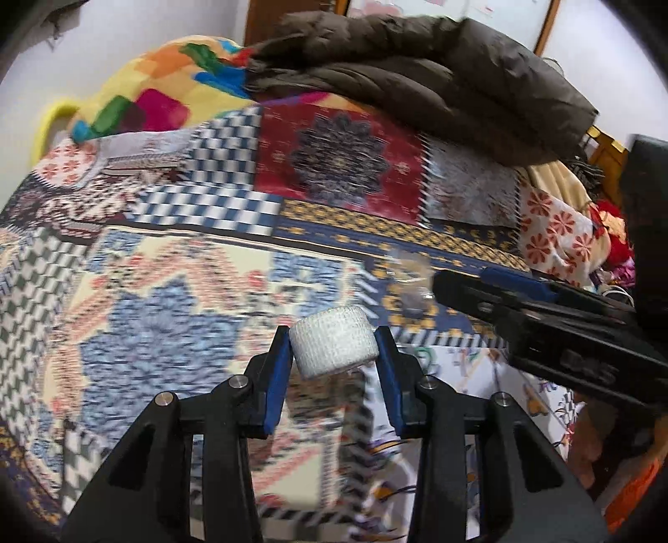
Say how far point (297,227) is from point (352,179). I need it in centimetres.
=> Roughly 12.4 cm
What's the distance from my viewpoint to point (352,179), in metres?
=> Roughly 0.290 m
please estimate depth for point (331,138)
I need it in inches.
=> Roughly 10.7 in
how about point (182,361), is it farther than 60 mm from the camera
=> Yes
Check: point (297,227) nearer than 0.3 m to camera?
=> Yes
